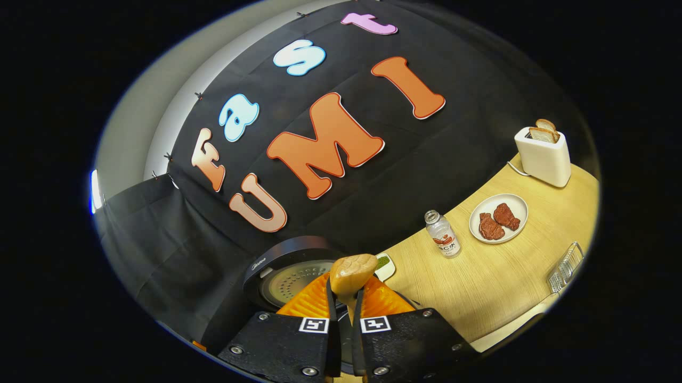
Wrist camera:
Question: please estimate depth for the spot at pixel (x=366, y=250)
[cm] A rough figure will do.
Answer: About 77 centimeters from the camera.

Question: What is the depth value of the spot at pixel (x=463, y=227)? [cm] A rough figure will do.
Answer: Roughly 48 centimeters from the viewpoint.

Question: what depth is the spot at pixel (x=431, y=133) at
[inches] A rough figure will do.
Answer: Around 21 inches.

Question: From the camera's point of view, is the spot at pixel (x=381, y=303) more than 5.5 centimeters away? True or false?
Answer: True.

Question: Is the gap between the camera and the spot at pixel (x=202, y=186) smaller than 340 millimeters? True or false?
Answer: False.

